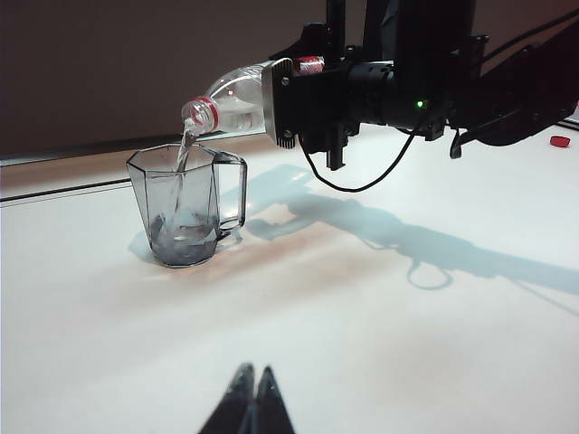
Measured left/right from the fingertips, the bottle at pixel (230, 108) sits 56 mm left.
The camera depth at the bottle at pixel (230, 108) is 382 mm.
